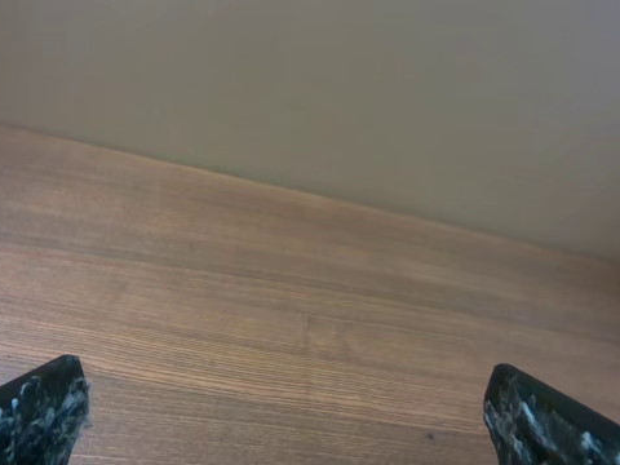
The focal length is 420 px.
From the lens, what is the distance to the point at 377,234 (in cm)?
57.7

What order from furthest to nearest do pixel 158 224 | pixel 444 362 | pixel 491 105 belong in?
pixel 491 105 → pixel 158 224 → pixel 444 362

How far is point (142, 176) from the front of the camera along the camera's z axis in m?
0.537

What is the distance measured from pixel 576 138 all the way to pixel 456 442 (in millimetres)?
520

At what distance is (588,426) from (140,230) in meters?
0.429

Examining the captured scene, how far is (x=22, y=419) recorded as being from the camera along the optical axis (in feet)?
0.232

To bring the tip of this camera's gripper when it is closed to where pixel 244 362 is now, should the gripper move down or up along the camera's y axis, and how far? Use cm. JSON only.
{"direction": "down", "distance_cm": 6.6}

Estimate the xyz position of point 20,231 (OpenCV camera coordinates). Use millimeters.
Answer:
(-272, -1, 378)

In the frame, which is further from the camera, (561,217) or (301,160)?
(561,217)

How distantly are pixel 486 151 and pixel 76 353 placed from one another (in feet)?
1.925

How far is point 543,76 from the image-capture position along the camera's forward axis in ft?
1.916

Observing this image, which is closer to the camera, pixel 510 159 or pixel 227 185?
pixel 227 185

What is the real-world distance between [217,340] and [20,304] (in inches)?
6.00

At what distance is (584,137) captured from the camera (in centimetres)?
63.2

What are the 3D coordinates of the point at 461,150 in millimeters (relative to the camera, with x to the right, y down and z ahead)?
(224, -122, 631)

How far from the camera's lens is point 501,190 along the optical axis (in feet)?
2.189

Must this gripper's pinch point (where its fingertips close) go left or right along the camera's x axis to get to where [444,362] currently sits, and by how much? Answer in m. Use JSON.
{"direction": "right", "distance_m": 0.128}

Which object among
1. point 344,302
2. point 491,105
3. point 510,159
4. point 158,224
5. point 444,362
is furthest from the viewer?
point 510,159

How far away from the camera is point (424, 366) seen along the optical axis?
375 mm

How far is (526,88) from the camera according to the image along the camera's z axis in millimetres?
590

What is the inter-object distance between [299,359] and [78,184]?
338 millimetres

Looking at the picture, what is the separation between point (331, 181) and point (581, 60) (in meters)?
0.374

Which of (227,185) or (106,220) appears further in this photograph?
(227,185)

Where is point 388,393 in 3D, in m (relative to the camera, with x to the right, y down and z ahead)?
(0.062, 0.128, 0.335)

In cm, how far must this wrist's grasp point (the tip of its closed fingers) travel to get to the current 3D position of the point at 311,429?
21.7

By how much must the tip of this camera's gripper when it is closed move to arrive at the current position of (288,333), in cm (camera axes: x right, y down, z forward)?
(-1.4, 5.4, 26.8)

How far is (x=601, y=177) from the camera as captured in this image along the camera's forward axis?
66.7 cm
